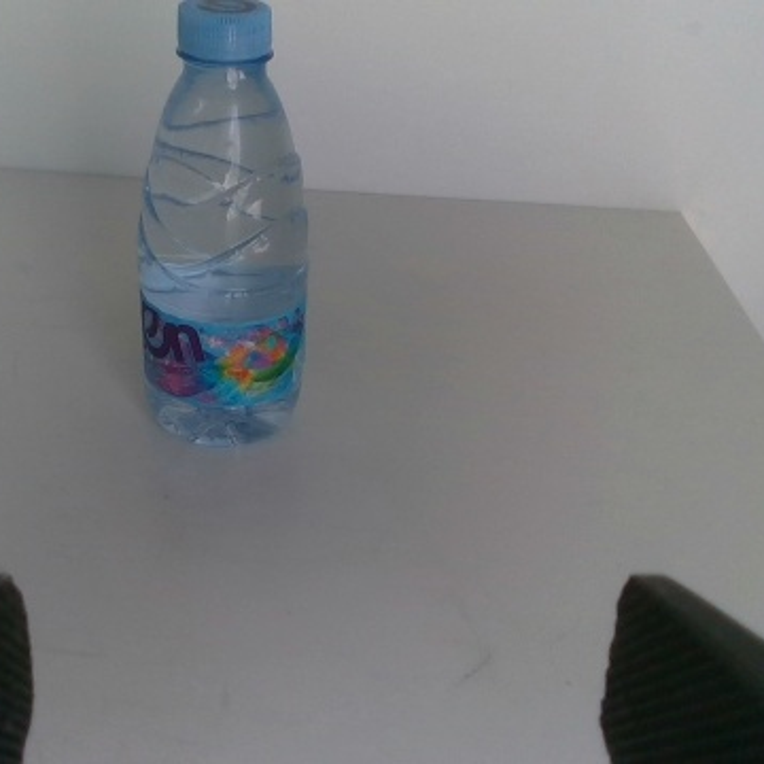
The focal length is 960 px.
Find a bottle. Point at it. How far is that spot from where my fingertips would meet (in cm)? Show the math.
Where the fingertips would meet: pixel (319, 645), depth ≈ 11.9 cm
Bottle: pixel (223, 213), depth ≈ 33.6 cm
Ahead = object depth − fingertip depth = 33.6 − 11.9 = 21.7 cm
Right of the fingertips ≈ -2.0 cm
Down from the fingertips ≈ -9.3 cm
Distance = √(ahead² + right² + down²) = √(21.7² + (-2.0)² + (-9.3)²) = 23.7 cm
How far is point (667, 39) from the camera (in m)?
0.566
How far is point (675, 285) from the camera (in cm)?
54.1
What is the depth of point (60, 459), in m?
0.380
